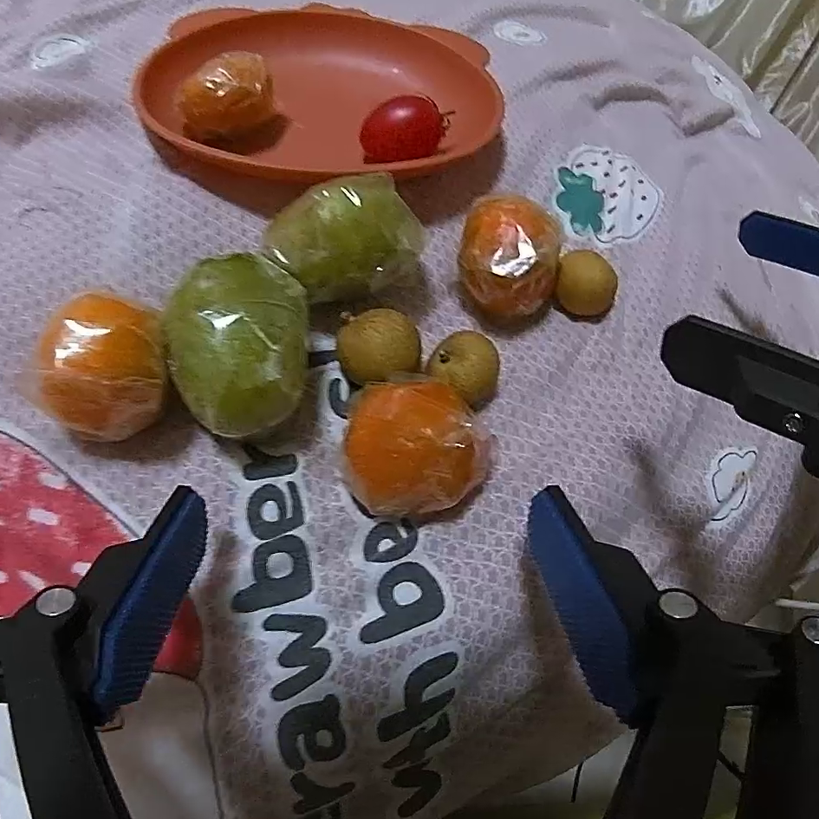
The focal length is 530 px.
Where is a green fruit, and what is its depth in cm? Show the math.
Location: (237, 313)
Endpoints: (235, 254), (235, 437)
Size in the image = 437 − 254 = 183 px
Real size ≈ 5.0 cm
Depth = focal length × real size / size in the image = 530 × 5.0 / 183 = 14.5 cm
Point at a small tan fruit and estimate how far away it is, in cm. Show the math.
Location: (463, 360)
Endpoints: (440, 343), (497, 385)
Size in the image = √((497 − 440)² + (385 − 343)²) = 71 px
Real size ≈ 2.2 cm
Depth = focal length × real size / size in the image = 530 × 2.2 / 71 = 16.4 cm
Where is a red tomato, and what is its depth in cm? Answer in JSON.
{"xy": [406, 128], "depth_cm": 19.0}
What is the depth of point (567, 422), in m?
0.165
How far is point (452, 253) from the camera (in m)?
0.193
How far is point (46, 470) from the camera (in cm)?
12.9
